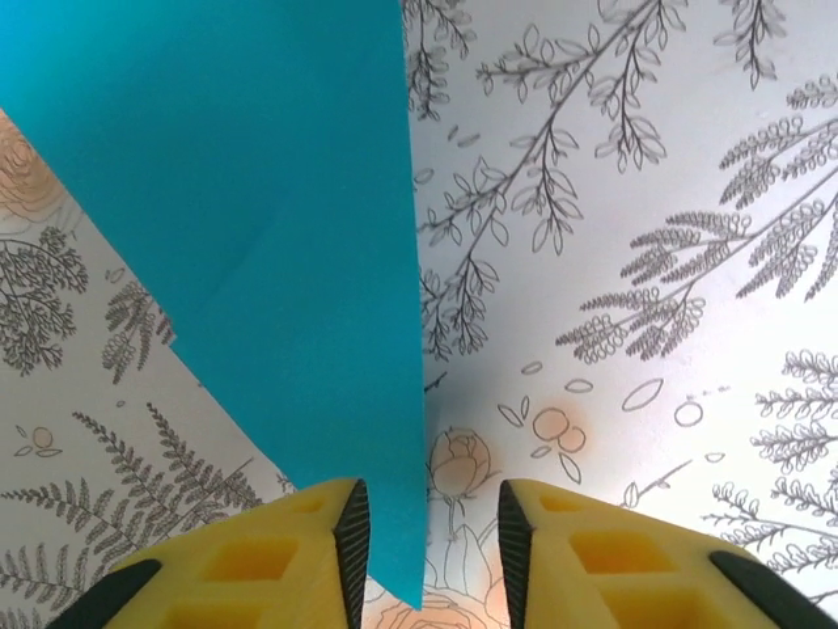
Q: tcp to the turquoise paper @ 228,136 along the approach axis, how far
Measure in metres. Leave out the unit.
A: 0.078
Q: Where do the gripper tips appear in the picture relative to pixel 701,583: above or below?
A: above
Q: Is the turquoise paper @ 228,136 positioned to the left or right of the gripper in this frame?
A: left
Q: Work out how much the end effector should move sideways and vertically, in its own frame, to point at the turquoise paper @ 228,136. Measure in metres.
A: 0.056 left; 0.055 up
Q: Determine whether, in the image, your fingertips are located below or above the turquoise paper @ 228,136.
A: below
